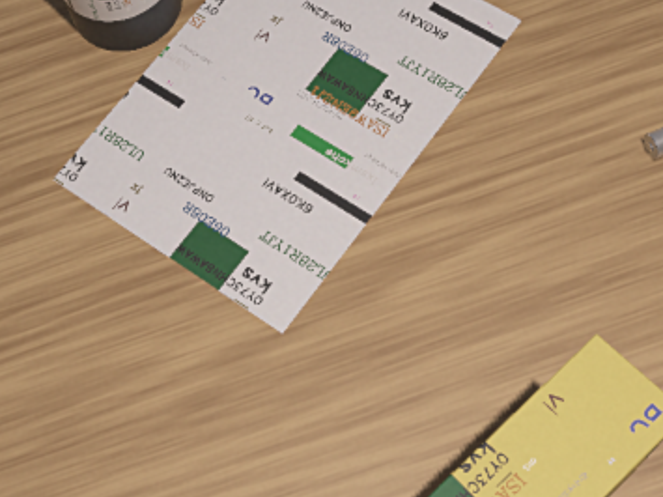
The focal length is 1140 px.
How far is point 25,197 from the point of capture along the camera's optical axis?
824 mm

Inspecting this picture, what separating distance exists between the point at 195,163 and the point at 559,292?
0.27m

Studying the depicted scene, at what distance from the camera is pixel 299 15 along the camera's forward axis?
0.88 meters

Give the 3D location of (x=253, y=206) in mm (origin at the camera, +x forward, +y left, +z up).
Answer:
(813, 56, 30)

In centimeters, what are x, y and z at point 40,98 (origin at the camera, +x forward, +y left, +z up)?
(85.8, 22.1, 11.4)

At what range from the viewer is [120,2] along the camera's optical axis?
0.82 metres

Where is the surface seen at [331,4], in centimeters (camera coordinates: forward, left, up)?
(87.8, 0.1, 18.4)

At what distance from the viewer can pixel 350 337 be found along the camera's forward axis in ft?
2.53

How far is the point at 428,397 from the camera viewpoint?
75.2cm

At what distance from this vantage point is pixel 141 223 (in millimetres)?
811

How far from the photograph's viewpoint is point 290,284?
78.7cm

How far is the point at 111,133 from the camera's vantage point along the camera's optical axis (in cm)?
84.2

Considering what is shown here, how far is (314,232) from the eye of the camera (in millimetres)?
802
